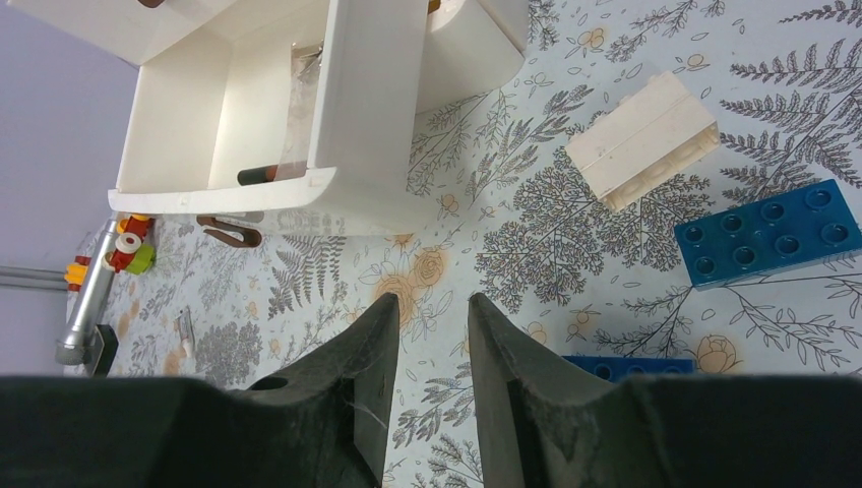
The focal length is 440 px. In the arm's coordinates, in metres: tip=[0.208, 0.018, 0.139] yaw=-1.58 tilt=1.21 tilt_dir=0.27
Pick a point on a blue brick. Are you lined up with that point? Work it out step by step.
Blue brick: at (791, 229)
Where the gripper would land if lowered straight down: (574, 325)
Error right in the picture ≈ 0.107 m
Error up in the picture ≈ 0.035 m
Picture right, in the arm's axes = (cos(yaw), sin(yaw)) = (cos(-1.58), sin(-1.58)) = (-0.009, -1.000)
Picture up, in the arm's axes = (-sin(yaw), cos(yaw)) = (1.000, -0.009)
Move = error right * picture right + error up * picture up = 0.107 * (-0.009, -1.000) + 0.035 * (1.000, -0.009) = (0.034, -0.107) m
Goal = tip + move = (0.208, 0.018) + (0.034, -0.107) = (0.242, -0.089) m
Length of the move = sqrt(0.034^2 + (-0.107)^2) = 0.112 m
Lined up (within 0.02 m)? 0.112 >= 0.02, so no
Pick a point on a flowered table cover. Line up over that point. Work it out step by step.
Flowered table cover: at (575, 266)
Where the gripper would land if lowered straight down: (574, 325)
Error right in the picture ≈ 0.004 m
Error up in the picture ≈ 0.034 m
Picture right, in the arm's axes = (cos(yaw), sin(yaw)) = (cos(-1.58), sin(-1.58)) = (-0.009, -1.000)
Picture up, in the arm's axes = (-sin(yaw), cos(yaw)) = (1.000, -0.009)
Move = error right * picture right + error up * picture up = 0.004 * (-0.009, -1.000) + 0.034 * (1.000, -0.009) = (0.034, -0.004) m
Goal = tip + move = (0.208, 0.018) + (0.034, -0.004) = (0.242, 0.014) m
Length of the move = sqrt(0.034^2 + (-0.004)^2) = 0.034 m
Lined up already (within 0.02 m)? 0.034 >= 0.02, so no
